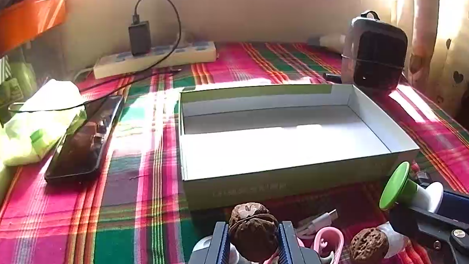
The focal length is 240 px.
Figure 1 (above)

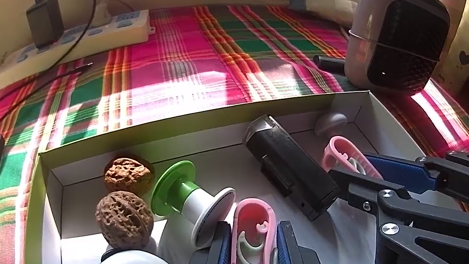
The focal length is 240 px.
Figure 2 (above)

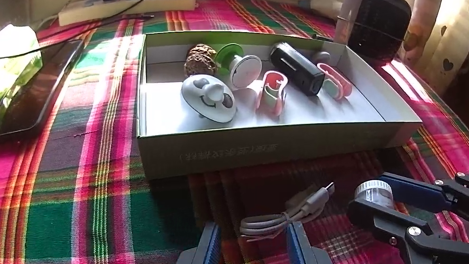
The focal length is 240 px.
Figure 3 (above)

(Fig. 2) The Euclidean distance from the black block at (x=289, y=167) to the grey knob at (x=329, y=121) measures 57 mm.
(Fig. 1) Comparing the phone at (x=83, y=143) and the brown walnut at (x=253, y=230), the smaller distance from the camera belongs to the brown walnut.
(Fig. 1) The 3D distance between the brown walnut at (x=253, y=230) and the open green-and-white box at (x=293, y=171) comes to 96 mm.
